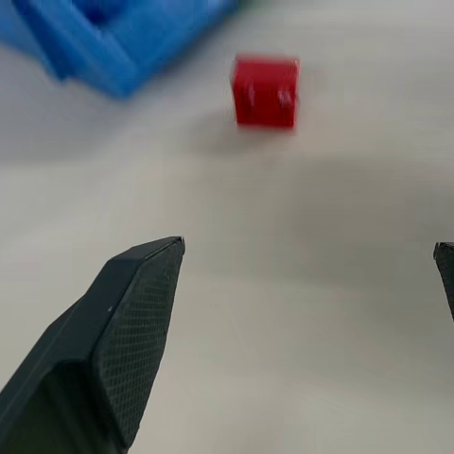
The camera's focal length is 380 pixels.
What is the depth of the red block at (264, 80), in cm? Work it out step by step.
Actual size ~ 3.3 cm
Edges: (261, 124), (266, 56)
Apparent size = sqrt((266 - 261)**2 + (124 - 56)**2) = 68 px
Depth = focal length * actual size / apparent size = 380 * 3.3 / 68 = 18.4 cm
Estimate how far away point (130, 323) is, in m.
0.07
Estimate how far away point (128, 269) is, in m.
0.07
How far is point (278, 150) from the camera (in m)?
0.19
